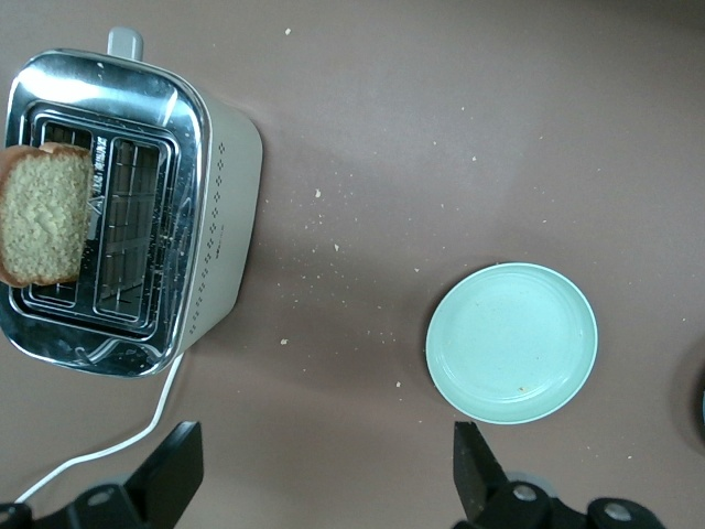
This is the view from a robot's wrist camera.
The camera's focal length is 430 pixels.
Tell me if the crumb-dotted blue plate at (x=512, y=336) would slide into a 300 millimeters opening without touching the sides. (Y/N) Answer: Y
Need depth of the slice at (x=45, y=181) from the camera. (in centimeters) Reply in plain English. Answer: The depth of the slice at (x=45, y=181) is 30.3 centimeters.
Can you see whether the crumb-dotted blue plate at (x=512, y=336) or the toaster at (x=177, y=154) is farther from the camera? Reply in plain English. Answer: As for the crumb-dotted blue plate at (x=512, y=336) and the toaster at (x=177, y=154), the farther away is the crumb-dotted blue plate.
